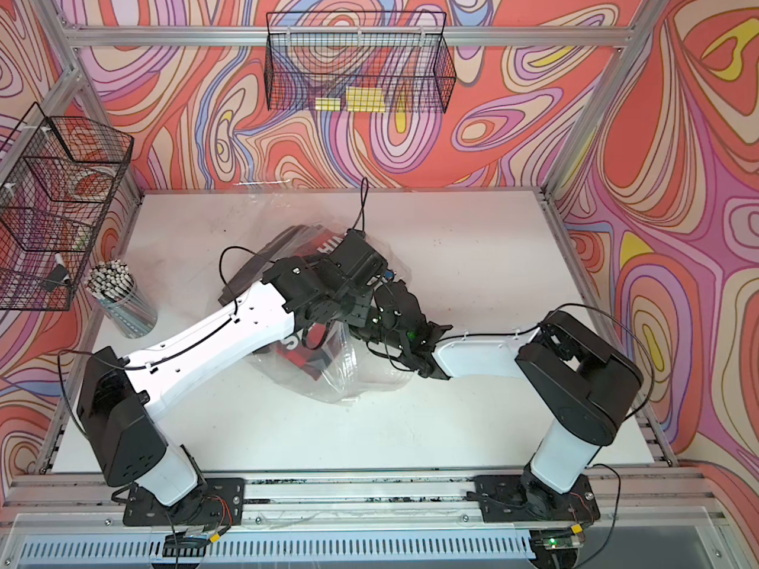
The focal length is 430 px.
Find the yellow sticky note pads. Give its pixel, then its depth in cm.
(356, 101), 84.7 cm
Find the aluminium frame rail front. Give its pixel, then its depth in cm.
(319, 521), 73.9 cm
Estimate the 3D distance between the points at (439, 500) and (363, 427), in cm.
17.4
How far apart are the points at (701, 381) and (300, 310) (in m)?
0.764
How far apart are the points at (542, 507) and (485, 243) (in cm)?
61.1
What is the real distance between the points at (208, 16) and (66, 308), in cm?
63.6
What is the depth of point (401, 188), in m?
1.262
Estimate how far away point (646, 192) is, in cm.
89.8
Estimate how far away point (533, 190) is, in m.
1.257
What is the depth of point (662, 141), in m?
0.860
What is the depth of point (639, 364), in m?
0.930
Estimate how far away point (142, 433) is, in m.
0.397
